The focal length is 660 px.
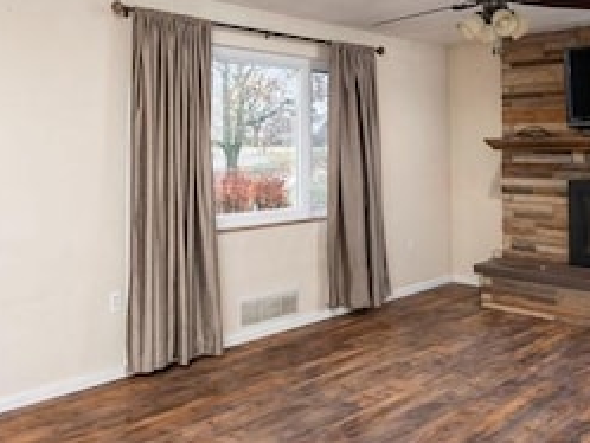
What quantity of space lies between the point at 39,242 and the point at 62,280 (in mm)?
286

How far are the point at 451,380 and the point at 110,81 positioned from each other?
9.19ft

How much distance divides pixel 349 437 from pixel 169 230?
1.63 metres

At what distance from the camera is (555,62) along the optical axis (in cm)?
619

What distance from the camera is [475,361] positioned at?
15.6 feet

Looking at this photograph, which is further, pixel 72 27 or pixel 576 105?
pixel 576 105

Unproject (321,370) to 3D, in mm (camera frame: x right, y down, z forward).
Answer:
(133, 928, 4472)

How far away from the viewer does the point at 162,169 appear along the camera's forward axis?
4.18 metres

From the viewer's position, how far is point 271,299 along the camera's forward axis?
5229 mm

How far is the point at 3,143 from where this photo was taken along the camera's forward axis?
11.5ft

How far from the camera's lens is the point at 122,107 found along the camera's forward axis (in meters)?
4.07

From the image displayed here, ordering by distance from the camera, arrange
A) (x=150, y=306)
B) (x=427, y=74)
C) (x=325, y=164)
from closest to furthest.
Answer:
(x=150, y=306), (x=325, y=164), (x=427, y=74)

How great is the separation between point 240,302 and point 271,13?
7.22ft

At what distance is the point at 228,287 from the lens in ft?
16.1

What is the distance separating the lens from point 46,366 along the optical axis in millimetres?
3827

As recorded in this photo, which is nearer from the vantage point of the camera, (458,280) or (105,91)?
(105,91)

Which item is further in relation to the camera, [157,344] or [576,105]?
[576,105]

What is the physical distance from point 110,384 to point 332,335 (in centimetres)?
184

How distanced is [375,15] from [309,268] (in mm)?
2113

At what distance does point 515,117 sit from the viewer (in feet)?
21.4

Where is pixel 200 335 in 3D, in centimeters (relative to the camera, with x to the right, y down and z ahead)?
(-66, 74, 452)

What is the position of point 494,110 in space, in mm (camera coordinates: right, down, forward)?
(1932, -1146, 6809)

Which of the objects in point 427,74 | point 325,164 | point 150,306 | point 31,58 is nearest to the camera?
point 31,58
